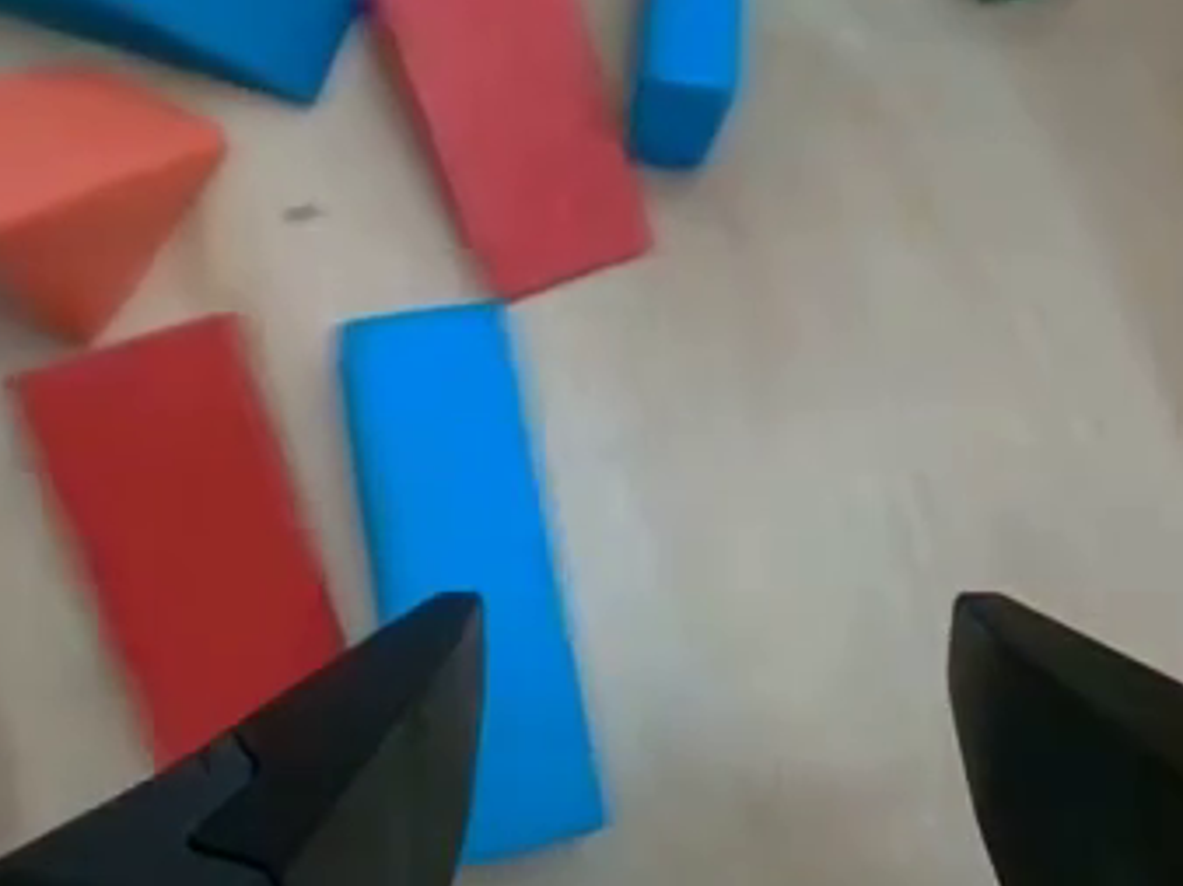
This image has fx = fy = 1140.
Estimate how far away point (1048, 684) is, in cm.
8.4
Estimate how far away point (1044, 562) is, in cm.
18.0
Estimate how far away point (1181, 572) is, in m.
0.183
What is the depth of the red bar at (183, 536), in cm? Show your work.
Real size ≈ 2.7 cm
Edges: (86, 570), (295, 499)
Size in pixels = √((295 − 86)² + (570 − 499)²) = 221 px
Distance from the camera = focal length × real size ÷ size in pixels = 1140 × 2.7 ÷ 221 = 13.9 cm
